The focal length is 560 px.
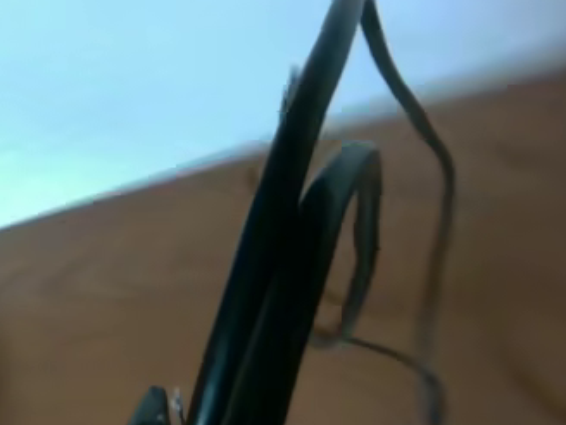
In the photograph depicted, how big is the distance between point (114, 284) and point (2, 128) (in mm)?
205

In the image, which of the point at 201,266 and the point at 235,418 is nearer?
the point at 235,418

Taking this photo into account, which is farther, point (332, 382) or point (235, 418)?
point (332, 382)

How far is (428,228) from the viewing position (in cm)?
48.5

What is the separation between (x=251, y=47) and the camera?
0.490 meters

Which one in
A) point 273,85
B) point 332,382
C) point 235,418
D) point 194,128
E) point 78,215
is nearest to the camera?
point 235,418

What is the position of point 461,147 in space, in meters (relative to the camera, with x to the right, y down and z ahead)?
(0.143, -0.053, 0.500)

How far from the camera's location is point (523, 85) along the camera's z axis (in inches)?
19.65

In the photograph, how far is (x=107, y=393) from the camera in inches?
21.75

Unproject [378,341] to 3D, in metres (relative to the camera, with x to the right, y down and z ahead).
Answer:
(0.074, 0.103, 0.467)

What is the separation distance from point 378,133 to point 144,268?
0.274m

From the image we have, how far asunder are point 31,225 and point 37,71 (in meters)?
0.288

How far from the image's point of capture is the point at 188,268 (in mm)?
567

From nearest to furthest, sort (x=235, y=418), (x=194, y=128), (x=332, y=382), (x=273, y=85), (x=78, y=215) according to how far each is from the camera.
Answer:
(x=235, y=418) → (x=332, y=382) → (x=273, y=85) → (x=194, y=128) → (x=78, y=215)

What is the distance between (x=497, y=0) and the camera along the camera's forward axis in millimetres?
484

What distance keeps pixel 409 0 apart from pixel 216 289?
300mm

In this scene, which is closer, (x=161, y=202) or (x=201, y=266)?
(x=201, y=266)

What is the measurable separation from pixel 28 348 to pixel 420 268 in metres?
0.447

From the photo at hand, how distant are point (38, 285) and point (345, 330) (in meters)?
0.389

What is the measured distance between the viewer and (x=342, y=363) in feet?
1.546

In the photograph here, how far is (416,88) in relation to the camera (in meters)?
0.537

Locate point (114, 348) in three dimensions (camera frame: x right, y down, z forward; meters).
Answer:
(-0.177, 0.144, 0.568)

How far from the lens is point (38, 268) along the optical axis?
0.661 metres
